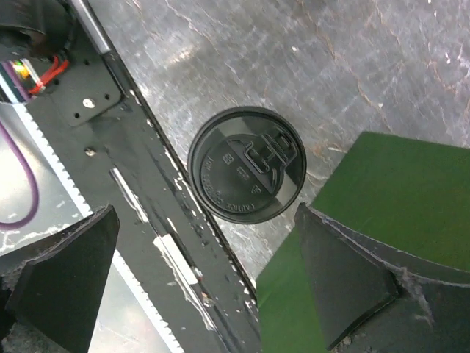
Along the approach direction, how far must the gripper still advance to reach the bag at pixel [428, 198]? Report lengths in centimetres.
The bag at pixel [428, 198] is 2.5 centimetres ahead.
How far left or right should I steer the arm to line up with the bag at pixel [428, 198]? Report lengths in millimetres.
129 millimetres to the right, roughly.
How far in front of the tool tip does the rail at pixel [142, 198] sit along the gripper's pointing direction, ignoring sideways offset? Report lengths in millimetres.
Close to 130 millimetres.
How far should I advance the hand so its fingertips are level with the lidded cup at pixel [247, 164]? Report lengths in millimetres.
Around 70 millimetres to go.
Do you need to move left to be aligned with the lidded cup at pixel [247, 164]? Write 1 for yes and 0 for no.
0
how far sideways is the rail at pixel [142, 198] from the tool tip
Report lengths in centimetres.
My estimate is 7.5 centimetres to the left.
